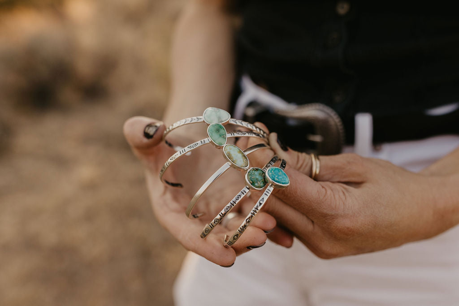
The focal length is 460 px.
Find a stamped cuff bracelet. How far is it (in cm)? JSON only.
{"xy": [201, 144], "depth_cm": 26.5}
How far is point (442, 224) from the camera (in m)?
0.292
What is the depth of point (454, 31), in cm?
30.5
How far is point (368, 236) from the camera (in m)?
0.278
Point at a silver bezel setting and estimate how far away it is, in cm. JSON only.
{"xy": [231, 161], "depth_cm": 25.6}
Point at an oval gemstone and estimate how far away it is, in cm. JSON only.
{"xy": [215, 115], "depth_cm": 27.8}
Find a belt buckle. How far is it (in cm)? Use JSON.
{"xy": [321, 126], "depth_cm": 31.6}
